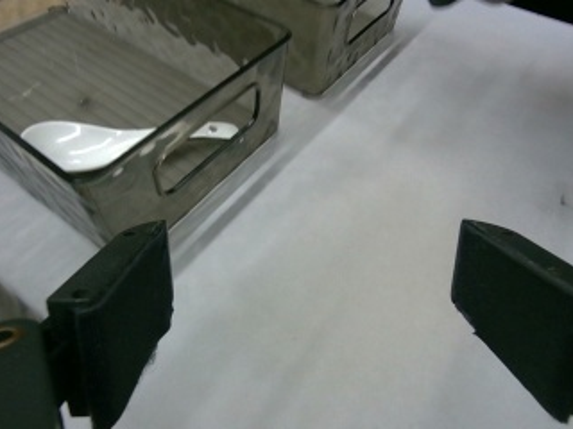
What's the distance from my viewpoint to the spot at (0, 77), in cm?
29.5 cm
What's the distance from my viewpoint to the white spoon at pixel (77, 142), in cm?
24.0 cm
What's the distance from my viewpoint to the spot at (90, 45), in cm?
32.7 cm
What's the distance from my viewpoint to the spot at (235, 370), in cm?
19.1 cm
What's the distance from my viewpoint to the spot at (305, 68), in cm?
29.6 cm
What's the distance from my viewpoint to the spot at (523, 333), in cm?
7.8 cm
